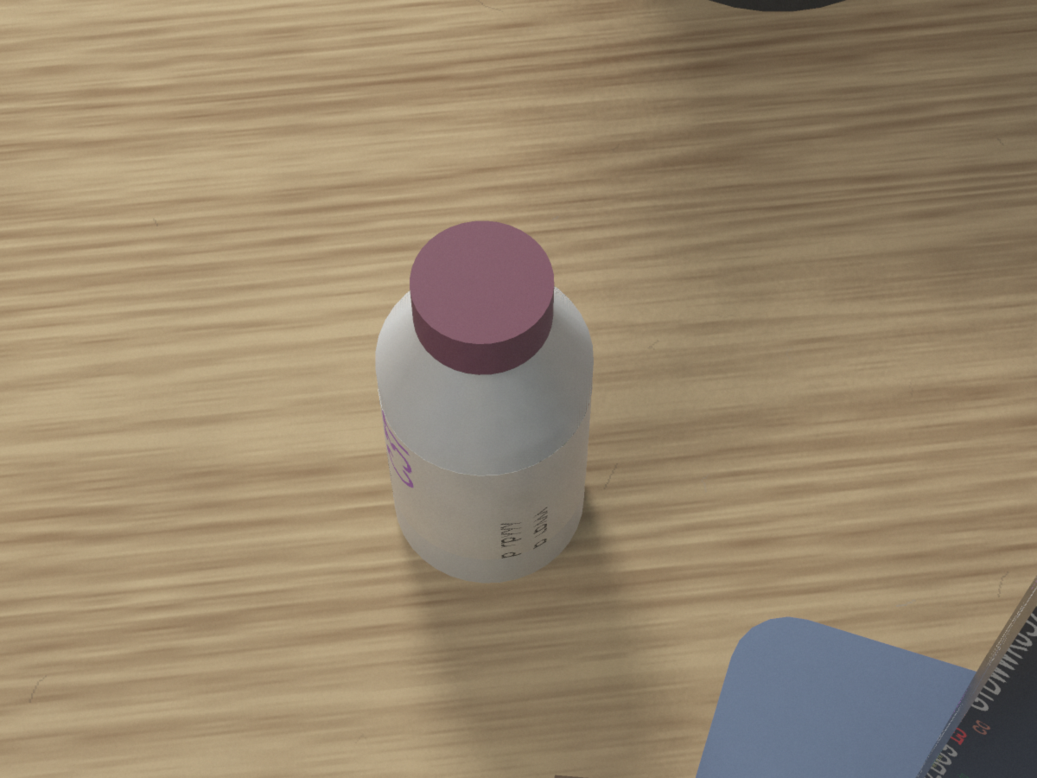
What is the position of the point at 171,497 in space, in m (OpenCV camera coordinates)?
(-0.089, 0.028, 0.476)

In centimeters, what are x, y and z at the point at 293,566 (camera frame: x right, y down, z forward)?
(-5.6, 4.5, 46.7)

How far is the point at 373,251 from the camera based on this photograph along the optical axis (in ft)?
1.68

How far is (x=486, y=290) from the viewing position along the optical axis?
0.38 m

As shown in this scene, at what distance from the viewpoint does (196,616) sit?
46.1cm

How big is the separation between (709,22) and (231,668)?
237 mm

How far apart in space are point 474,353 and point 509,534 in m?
0.07

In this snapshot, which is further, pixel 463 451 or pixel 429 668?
pixel 429 668

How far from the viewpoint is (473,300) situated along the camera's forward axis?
38.3 cm

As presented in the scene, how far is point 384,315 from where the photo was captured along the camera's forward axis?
502 millimetres

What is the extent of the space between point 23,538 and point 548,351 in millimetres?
158

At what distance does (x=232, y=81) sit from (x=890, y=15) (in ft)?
0.64

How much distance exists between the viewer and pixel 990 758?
0.32m

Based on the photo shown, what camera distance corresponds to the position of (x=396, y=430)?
41.3cm

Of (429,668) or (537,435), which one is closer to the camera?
(537,435)

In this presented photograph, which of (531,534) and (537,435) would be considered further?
(531,534)

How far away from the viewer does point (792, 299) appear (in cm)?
50.4

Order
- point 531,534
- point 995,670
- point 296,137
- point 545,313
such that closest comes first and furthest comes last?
point 995,670
point 545,313
point 531,534
point 296,137

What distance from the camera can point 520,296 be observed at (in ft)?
1.26

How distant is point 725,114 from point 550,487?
15.6cm

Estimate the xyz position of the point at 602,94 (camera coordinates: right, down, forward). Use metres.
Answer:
(0.024, -0.085, 0.537)

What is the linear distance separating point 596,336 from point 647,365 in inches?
0.63

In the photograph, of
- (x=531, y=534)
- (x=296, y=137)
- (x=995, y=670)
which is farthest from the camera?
(x=296, y=137)
